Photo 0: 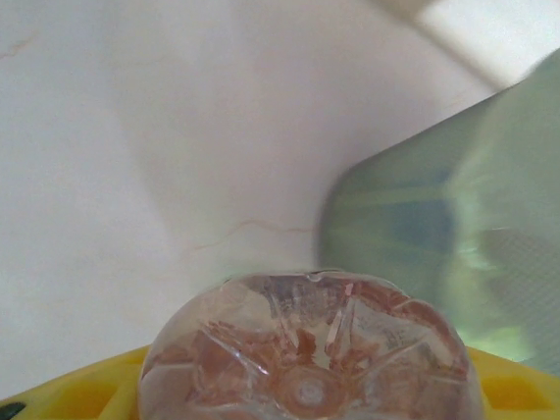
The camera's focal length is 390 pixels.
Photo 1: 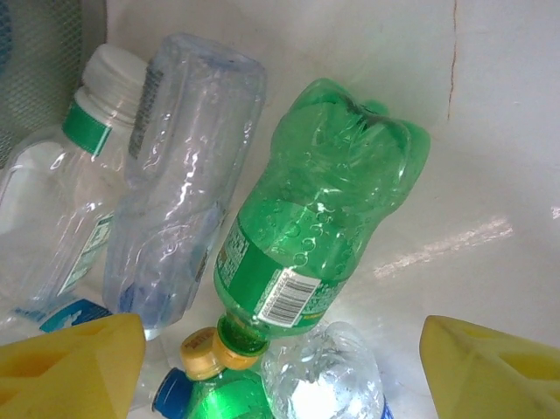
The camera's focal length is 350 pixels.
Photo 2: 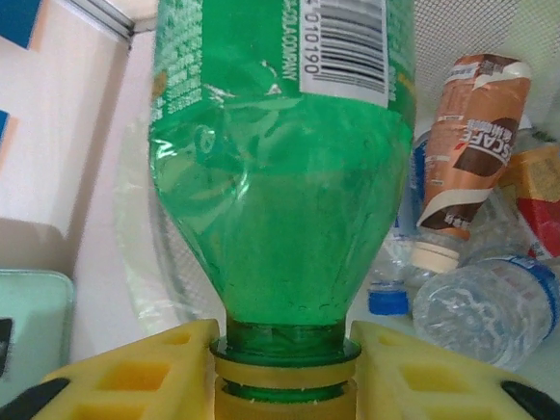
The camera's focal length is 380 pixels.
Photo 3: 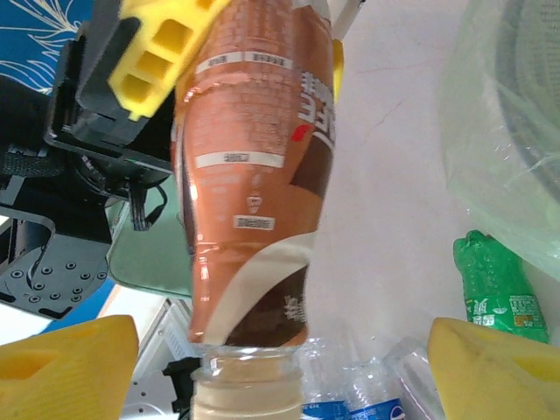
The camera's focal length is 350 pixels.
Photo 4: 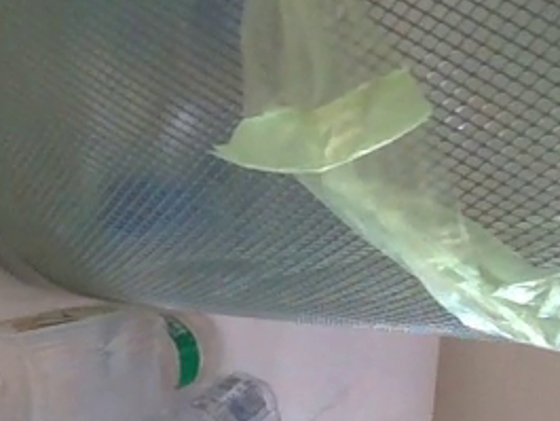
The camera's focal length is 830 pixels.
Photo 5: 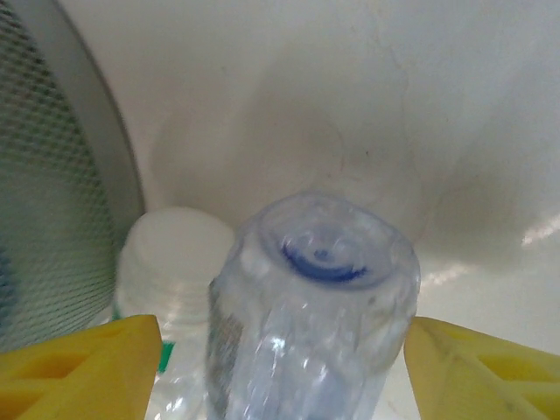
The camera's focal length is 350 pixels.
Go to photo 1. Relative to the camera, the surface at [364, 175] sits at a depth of 12.3 centimeters.
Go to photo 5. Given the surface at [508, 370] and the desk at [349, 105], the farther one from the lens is the desk at [349, 105].
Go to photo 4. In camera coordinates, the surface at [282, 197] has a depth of 23.1 centimeters.
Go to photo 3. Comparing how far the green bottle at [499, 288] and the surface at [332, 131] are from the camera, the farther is the green bottle at [499, 288].
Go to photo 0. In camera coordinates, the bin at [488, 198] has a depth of 15.3 centimeters.
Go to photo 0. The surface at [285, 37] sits 38.7 centimeters from the camera.
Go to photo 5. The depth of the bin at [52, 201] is 10.3 centimeters.
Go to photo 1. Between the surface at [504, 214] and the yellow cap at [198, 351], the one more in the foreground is the surface at [504, 214].
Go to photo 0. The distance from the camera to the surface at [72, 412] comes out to 7.0 centimeters.
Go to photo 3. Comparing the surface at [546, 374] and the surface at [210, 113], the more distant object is the surface at [210, 113].
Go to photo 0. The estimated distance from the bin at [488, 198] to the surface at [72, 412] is 15.4 centimeters.
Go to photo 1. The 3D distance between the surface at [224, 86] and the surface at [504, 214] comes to 14.3 centimeters.
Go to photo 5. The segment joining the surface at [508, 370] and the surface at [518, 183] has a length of 4.4 centimeters.
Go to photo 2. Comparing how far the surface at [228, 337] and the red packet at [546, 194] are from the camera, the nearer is the surface at [228, 337].
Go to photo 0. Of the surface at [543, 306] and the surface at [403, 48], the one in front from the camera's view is the surface at [543, 306].
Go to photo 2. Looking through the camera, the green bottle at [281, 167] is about 6.9 centimeters away.
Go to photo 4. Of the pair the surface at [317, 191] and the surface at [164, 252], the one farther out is the surface at [164, 252].
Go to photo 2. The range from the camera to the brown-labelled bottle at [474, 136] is 26.5 centimeters.
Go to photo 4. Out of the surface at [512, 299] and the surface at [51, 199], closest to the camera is the surface at [512, 299].
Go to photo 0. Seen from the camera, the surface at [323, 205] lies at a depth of 37.7 centimeters.
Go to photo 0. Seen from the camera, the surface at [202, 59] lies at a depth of 34.3 centimeters.
